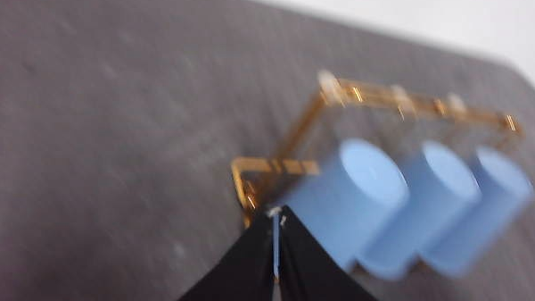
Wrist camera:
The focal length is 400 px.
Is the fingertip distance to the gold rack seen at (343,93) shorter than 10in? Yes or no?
Yes
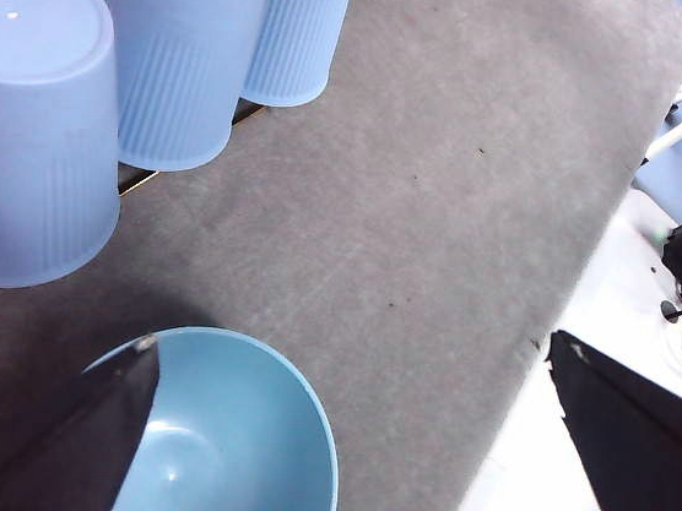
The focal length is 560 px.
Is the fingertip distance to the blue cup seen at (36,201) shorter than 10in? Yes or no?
Yes
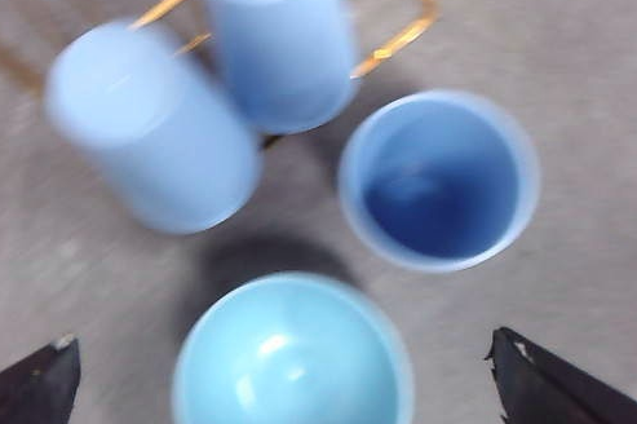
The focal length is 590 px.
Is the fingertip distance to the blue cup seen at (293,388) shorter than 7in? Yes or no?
No
